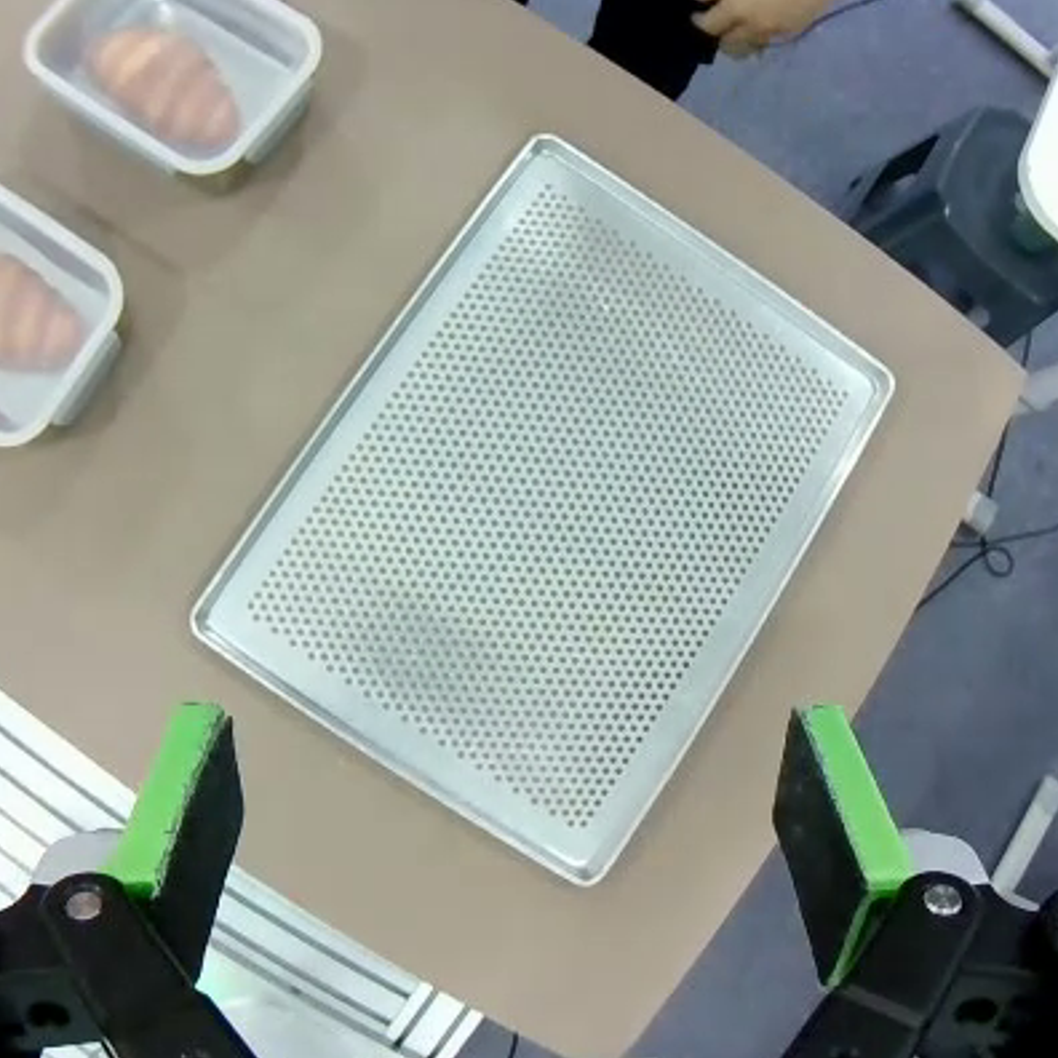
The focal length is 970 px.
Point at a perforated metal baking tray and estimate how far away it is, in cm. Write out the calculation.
Pixel: (511, 573)
Opposite edges: (386, 762), (725, 253)
Span in pixels = √((725 - 386)² + (762 - 253)²) = 612 px
Actual span ≈ 40.6 cm
Depth = focal length · actual span / span in pixels = 970 · 40.6 / 612 = 64.3 cm
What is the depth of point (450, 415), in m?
0.614
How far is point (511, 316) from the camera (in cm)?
62.7
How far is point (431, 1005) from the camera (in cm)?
68.7
